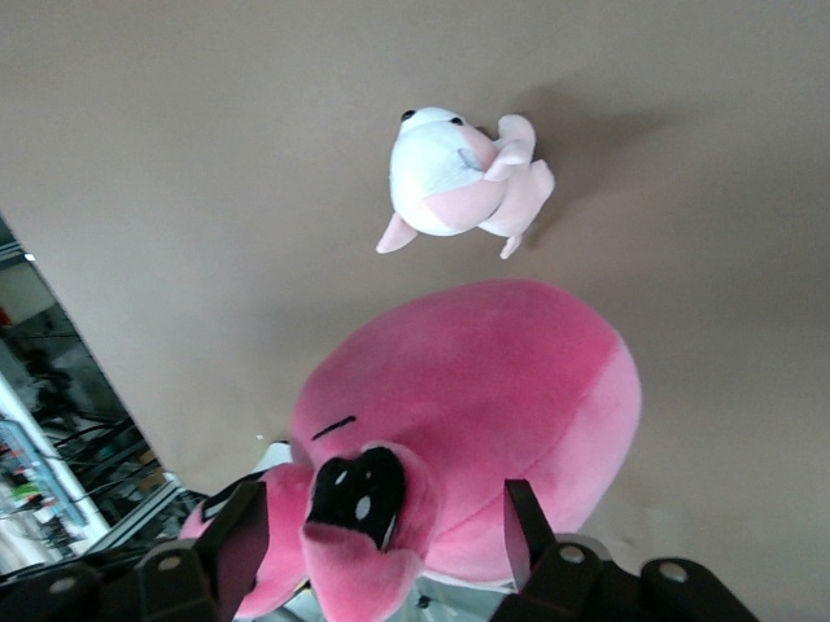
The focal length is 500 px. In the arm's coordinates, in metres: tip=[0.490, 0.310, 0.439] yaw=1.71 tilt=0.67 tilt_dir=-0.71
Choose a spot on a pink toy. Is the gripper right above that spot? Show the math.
Pink toy: at (485, 382)
Spot straight below the gripper: (385, 495)
Error right in the image ≈ 0.015 m
Error up in the image ≈ 0.021 m
Image right, in the arm's axes = (cos(yaw), sin(yaw)) = (cos(1.71), sin(1.71)) = (-0.139, 0.990)
Image up, in the arm's axes = (-sin(yaw), cos(yaw)) = (-0.990, -0.139)
Move = error right * image right + error up * image up = 0.015 * (-0.139, 0.990) + 0.021 * (-0.990, -0.139) = (-0.023, 0.012) m
New position = tip + move = (0.490, 0.310) + (-0.023, 0.012) = (0.467, 0.322) m
Distance to move = sqrt((-0.023)^2 + 0.012^2) = 0.026 m
Lined up (within 0.02 m)? 0.026 >= 0.02, so no
